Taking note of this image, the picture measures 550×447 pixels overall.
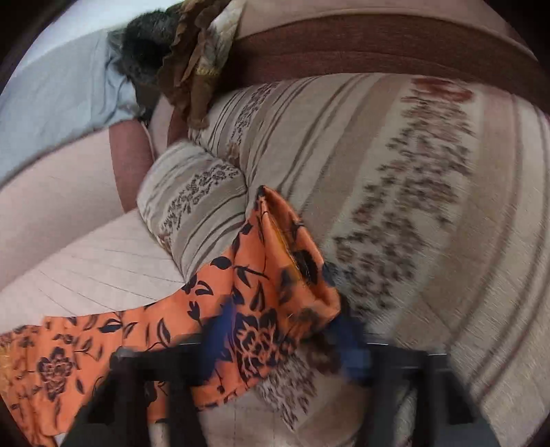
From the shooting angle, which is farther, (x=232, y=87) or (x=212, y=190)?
(x=232, y=87)

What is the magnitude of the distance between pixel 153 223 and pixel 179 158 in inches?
4.70

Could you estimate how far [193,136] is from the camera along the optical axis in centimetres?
34.0

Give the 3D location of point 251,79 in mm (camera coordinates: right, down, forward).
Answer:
(-40, -252, 262)

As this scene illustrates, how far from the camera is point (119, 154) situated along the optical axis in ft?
1.114

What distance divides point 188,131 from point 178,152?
0.078 metres

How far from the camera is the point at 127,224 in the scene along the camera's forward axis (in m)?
0.336

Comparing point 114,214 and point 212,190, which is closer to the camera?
point 212,190

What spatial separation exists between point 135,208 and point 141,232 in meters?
0.107

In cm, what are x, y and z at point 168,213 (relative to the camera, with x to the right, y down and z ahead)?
(-13.7, -3.6, 24.6)

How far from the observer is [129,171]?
0.360 metres

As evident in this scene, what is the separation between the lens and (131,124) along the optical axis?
366mm

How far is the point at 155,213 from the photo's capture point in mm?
268

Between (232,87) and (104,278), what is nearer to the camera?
(104,278)

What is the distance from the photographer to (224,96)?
0.955ft

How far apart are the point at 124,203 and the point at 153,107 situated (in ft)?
1.010

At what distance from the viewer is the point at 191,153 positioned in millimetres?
304
